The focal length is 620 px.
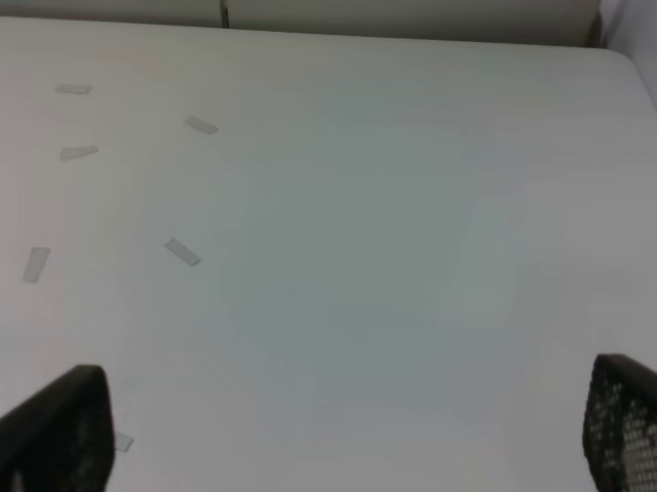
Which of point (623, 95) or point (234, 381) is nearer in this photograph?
point (234, 381)

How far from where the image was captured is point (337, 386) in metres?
0.392

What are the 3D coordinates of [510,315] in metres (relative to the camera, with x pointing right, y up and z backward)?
(0.128, -0.045, -0.430)

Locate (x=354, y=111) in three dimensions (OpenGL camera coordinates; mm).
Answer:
(27, 130, -577)

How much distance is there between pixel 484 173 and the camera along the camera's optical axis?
0.524 m

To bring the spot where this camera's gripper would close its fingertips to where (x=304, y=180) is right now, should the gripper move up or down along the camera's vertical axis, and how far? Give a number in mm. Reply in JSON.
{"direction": "up", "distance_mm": 89}

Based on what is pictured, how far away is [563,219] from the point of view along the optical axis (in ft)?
1.604

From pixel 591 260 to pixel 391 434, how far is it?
0.685 ft

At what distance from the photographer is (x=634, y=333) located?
1.383 feet

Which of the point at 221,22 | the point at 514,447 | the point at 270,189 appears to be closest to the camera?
the point at 514,447

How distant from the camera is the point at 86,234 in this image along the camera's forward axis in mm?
468

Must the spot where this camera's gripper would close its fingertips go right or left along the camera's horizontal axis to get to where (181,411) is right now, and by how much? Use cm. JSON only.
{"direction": "left", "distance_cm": 9.3}

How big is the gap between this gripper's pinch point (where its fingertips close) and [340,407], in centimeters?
27.2

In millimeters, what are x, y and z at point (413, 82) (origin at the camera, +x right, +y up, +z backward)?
(86, 164, -607)

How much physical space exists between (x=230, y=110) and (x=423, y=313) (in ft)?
0.900

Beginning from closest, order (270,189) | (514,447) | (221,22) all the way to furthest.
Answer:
(514,447) → (270,189) → (221,22)

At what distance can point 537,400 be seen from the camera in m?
0.389

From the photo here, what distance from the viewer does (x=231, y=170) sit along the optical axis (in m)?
0.521

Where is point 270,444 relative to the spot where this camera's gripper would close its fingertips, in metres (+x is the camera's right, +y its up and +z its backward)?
(-0.037, -0.084, -0.248)

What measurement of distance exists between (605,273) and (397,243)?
0.496 ft

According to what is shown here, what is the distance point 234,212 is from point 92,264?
11.1cm

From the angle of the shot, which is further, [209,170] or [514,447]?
[209,170]

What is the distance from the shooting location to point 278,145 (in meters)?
0.544

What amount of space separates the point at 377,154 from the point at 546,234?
15.6 centimetres

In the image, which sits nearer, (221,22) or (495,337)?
(495,337)

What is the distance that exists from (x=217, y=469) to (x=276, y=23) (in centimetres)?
51.1

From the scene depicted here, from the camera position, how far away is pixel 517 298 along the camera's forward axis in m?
0.439
